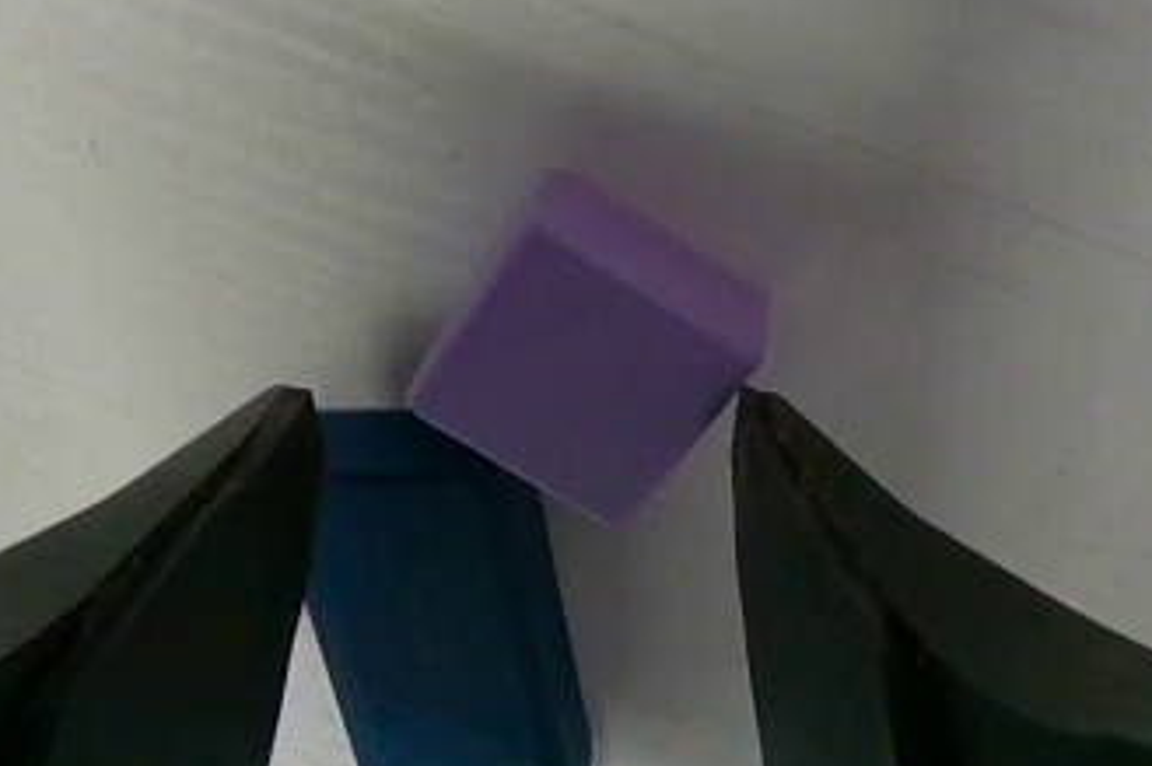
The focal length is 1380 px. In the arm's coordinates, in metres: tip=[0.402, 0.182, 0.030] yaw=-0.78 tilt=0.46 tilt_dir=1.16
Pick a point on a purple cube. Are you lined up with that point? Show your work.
Purple cube: at (607, 337)
Where the gripper would land: (530, 409)
Gap right in the picture ≈ 0.008 m
Gap up in the picture ≈ 0.009 m
Picture right, in the arm's axes = (cos(yaw), sin(yaw)) = (cos(-0.78), sin(-0.78)) = (0.711, -0.703)
Picture up, in the arm's axes = (-sin(yaw), cos(yaw)) = (0.703, 0.711)
Move = gap right × picture right + gap up × picture up = 0.008 × (0.711, -0.703) + 0.009 × (0.703, 0.711) = (0.012, 0.001) m
New position = tip + move = (0.402, 0.182) + (0.012, 0.001) = (0.414, 0.183) m
Distance to move = √(0.012² + 0.001²) = 0.012 m
Lined up (within 0.02 m)? 0.012 < 0.02, so yes
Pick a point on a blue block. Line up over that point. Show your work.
Blue block: at (435, 610)
Where the gripper would land: (530, 409)
Gap right in the picture ≈ -0.013 m
Gap up in the picture ≈ -0.032 m
Picture right, in the arm's axes = (cos(yaw), sin(yaw)) = (cos(-0.78), sin(-0.78)) = (0.711, -0.703)
Picture up, in the arm's axes = (-sin(yaw), cos(yaw)) = (0.703, 0.711)
Move = gap right × picture right + gap up × picture up = -0.013 × (0.711, -0.703) + (-0.032) × (0.703, 0.711) = (-0.032, -0.014) m
New position = tip + move = (0.402, 0.182) + (-0.032, -0.014) = (0.370, 0.168) m
Distance to move = √((-0.032)² + (-0.014)²) = 0.035 m
Lined up before the move (within 0.02 m)? 0.035 ≥ 0.02, so no
